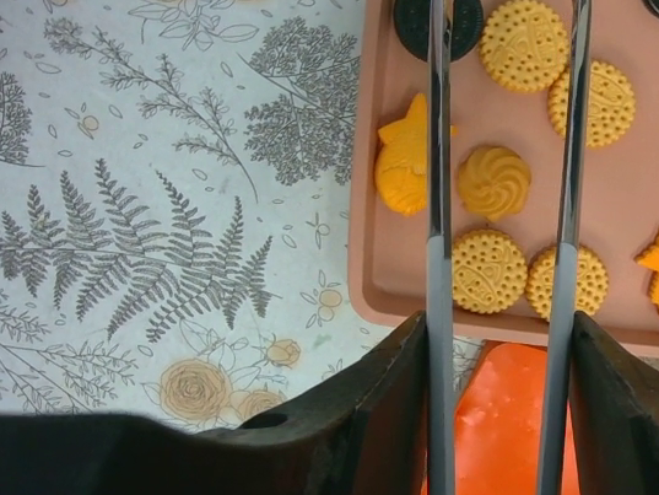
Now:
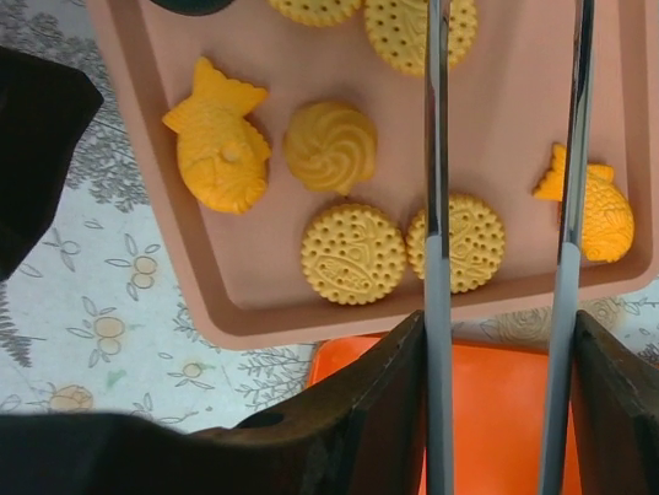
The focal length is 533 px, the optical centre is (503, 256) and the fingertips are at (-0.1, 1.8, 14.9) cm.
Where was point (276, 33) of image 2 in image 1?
[480, 89]
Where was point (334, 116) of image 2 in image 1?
[506, 160]
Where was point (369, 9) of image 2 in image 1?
[559, 88]
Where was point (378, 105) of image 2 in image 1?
[539, 160]
